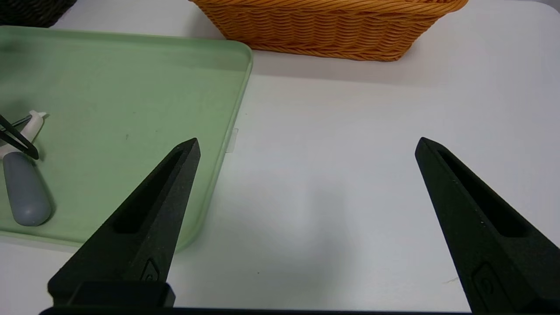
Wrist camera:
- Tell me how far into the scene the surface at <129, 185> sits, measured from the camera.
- I'd say 0.257m.
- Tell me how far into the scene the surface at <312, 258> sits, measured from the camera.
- I'd say 0.217m.
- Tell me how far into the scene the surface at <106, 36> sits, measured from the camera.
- I'd say 0.381m.
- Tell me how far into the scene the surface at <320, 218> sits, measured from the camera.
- I'd say 0.236m.
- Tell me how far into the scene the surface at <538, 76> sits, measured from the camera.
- I'd say 0.334m.
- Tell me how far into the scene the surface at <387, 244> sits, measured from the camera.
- I'd say 0.222m.
